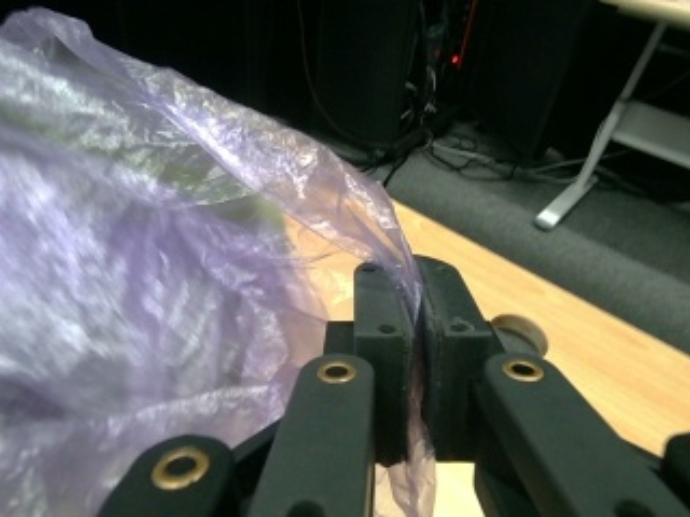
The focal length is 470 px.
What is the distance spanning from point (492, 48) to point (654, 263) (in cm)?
99.9

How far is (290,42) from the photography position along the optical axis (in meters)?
1.54

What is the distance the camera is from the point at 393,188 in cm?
174.1

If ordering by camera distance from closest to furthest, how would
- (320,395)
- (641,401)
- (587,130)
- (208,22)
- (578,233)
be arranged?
(320,395)
(641,401)
(208,22)
(578,233)
(587,130)

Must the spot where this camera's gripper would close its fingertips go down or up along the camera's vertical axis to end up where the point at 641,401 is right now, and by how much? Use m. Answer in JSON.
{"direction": "down", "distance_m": 0.100}

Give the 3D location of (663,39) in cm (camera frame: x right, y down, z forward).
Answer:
(105.2, -72.4, 150.3)

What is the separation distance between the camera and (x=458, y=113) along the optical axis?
6.904 ft

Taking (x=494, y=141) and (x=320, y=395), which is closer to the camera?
(x=320, y=395)

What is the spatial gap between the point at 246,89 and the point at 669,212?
169.8 centimetres

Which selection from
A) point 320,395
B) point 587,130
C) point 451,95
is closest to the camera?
point 320,395

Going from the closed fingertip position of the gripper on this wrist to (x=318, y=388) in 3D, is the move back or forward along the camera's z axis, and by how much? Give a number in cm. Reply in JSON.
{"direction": "back", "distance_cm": 4.4}

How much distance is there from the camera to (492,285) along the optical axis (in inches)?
16.66

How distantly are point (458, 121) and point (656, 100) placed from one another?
0.79 m

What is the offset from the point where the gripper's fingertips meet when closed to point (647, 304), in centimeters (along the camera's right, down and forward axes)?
(91.7, 13.4, 128.4)

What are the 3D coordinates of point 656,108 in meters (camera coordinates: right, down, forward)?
(1.100, -0.529, 1.604)

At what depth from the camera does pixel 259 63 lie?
1580 millimetres

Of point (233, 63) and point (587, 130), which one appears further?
point (587, 130)

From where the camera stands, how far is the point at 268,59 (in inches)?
63.17

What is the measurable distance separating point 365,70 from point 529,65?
1.929 ft

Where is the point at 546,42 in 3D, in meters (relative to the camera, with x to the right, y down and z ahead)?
(0.673, -0.723, 1.532)

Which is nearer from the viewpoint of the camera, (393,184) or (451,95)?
(393,184)

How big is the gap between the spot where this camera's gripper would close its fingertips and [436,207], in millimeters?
1608

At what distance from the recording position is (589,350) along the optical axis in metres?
0.38

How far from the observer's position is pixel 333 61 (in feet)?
5.11

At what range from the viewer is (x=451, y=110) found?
2.06 meters

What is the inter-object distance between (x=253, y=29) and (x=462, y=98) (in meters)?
0.98

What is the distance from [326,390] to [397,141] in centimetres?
179.5
